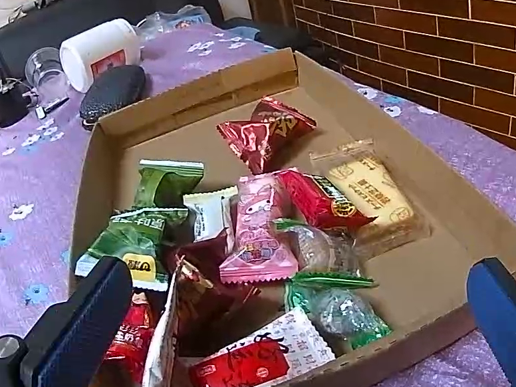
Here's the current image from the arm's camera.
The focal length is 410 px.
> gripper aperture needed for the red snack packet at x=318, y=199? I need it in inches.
Around 1.0 inches
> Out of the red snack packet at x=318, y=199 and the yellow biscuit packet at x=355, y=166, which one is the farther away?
The yellow biscuit packet
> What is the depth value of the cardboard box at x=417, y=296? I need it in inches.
Around 7.3 inches
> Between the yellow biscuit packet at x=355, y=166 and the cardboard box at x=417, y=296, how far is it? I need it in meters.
Around 0.104 meters
